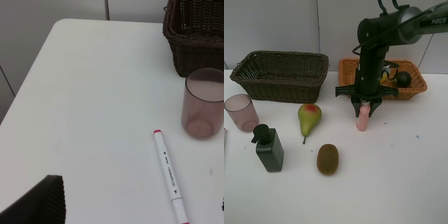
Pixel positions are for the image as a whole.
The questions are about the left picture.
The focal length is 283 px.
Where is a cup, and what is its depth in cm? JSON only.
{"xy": [208, 102], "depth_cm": 33.9}
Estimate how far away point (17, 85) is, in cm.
87.1
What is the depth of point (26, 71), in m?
0.81
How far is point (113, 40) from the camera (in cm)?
56.6
